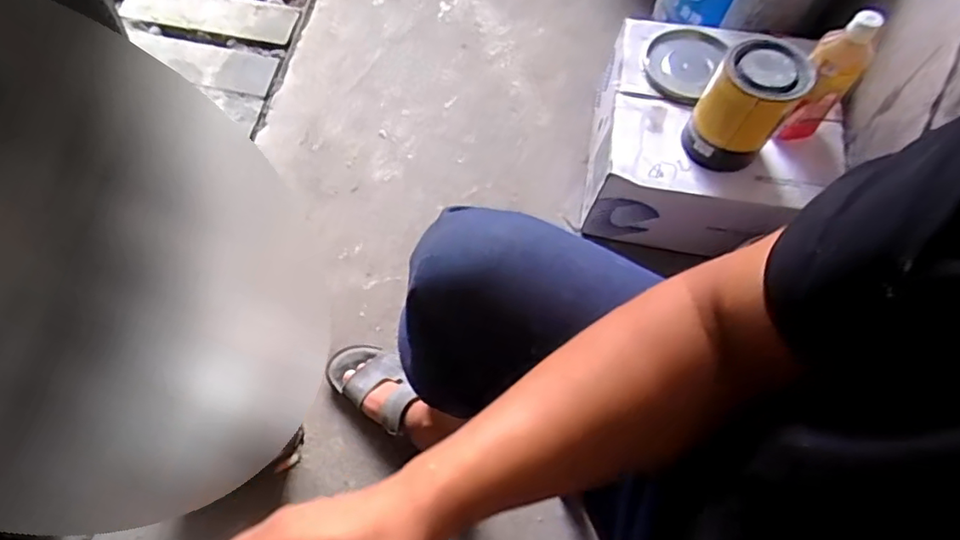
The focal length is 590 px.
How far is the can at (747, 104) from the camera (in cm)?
82.8
